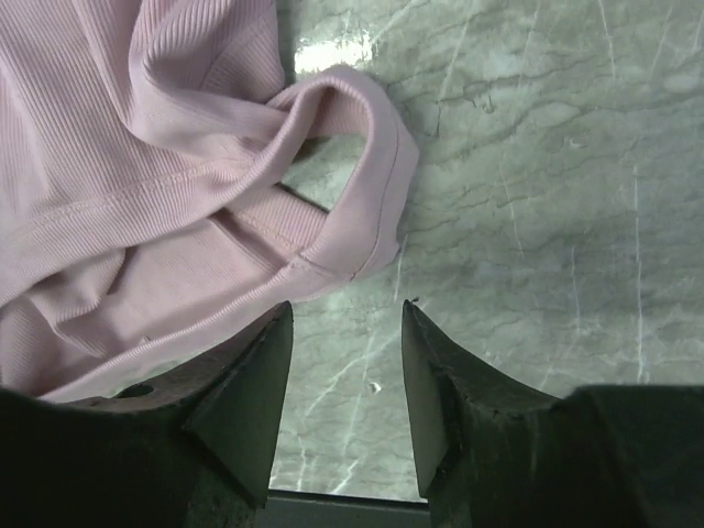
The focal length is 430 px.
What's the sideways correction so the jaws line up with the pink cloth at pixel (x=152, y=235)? left: 8.4cm
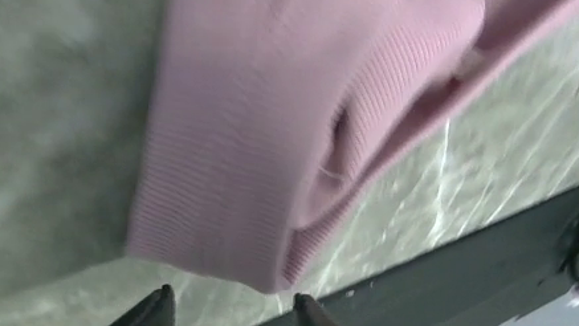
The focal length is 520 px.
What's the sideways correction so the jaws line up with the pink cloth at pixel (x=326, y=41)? right: 2.3cm
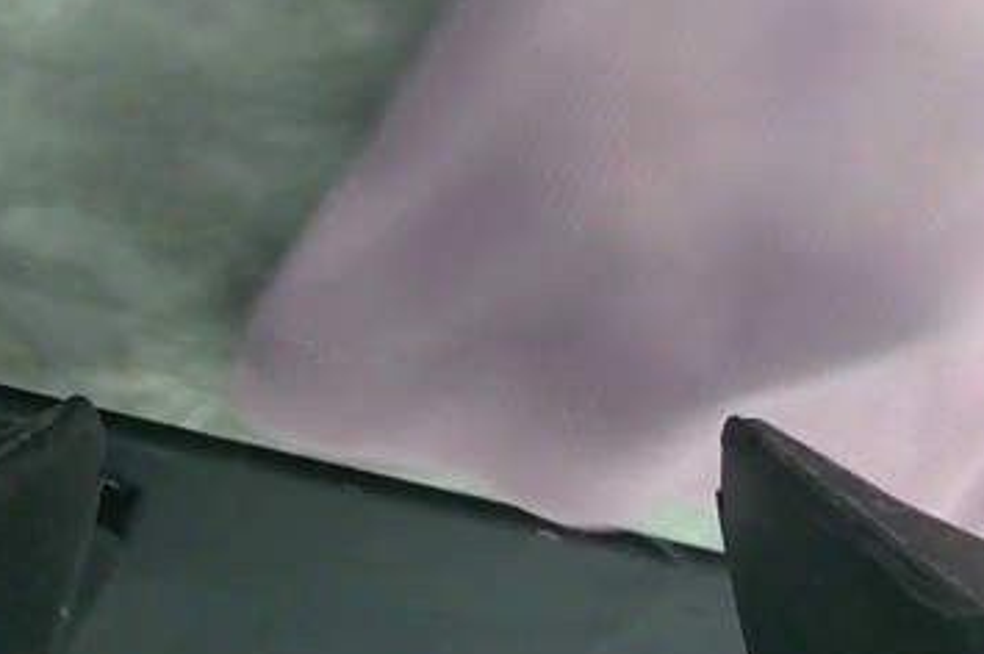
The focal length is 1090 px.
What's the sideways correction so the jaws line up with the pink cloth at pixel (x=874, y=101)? right: 6.3cm
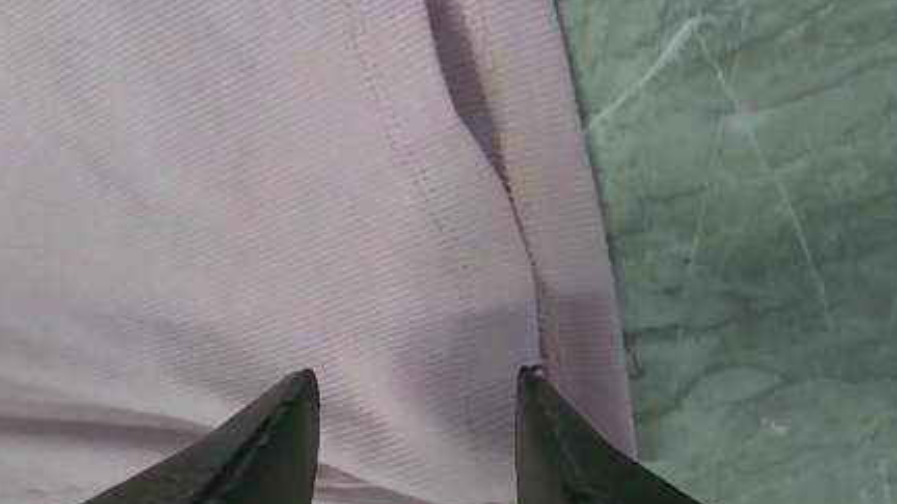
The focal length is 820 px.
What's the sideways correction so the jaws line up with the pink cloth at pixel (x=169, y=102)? left: 5.8cm
